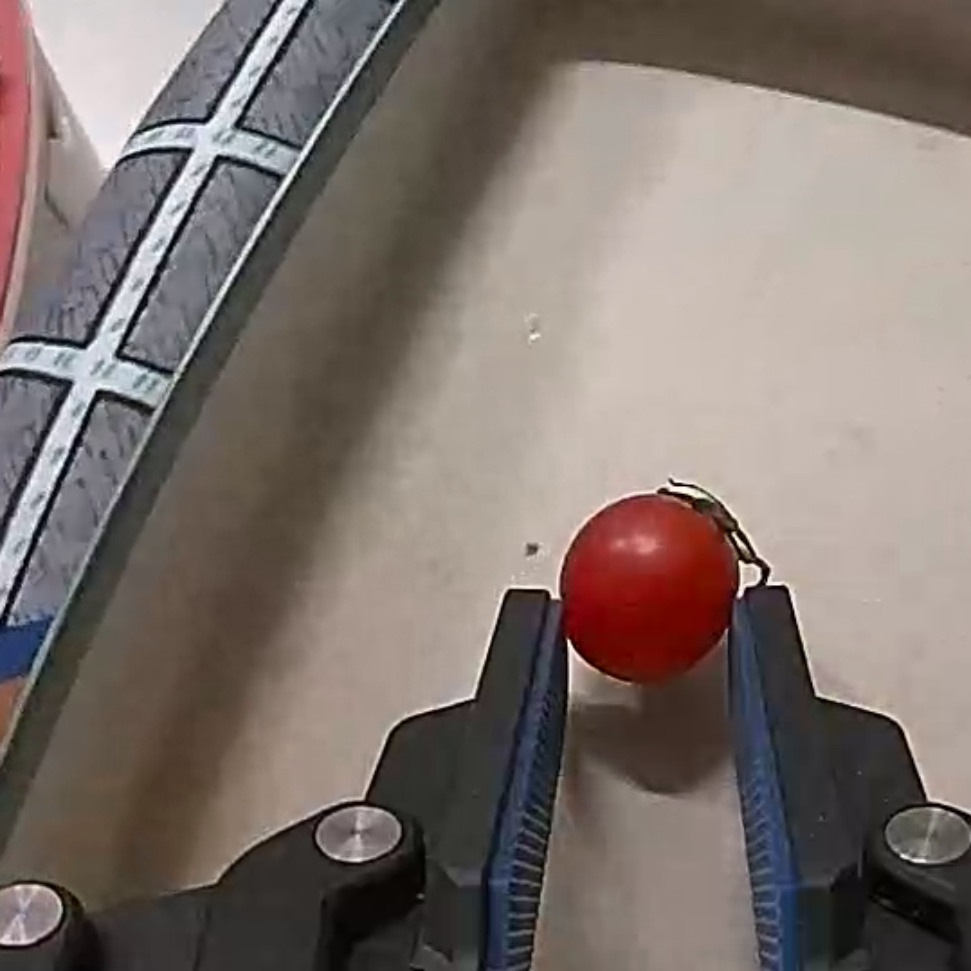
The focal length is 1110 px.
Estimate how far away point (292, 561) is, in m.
0.138
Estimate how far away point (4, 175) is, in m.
0.419
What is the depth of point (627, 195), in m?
0.171
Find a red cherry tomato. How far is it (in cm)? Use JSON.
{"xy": [649, 588], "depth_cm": 11.8}
